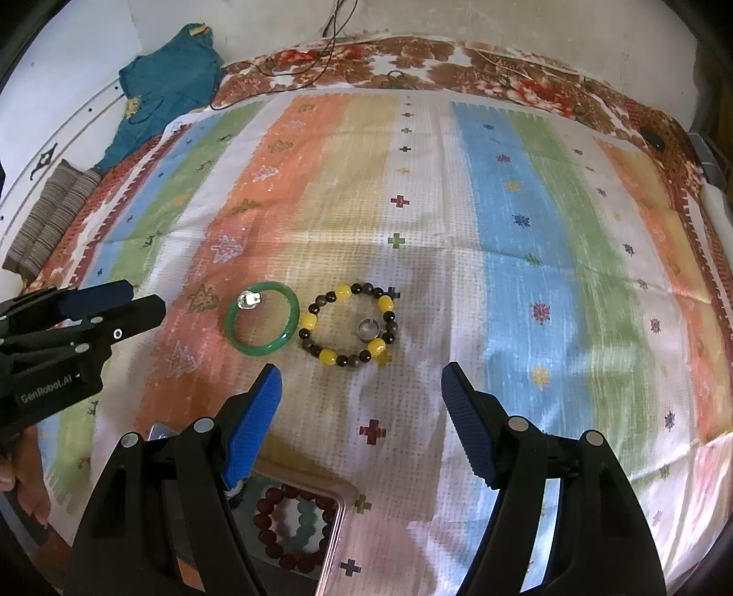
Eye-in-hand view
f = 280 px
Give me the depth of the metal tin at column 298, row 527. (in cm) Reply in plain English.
It's 15.5 centimetres away.
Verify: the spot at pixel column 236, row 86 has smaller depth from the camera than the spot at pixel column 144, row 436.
no
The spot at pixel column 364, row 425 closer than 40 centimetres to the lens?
yes
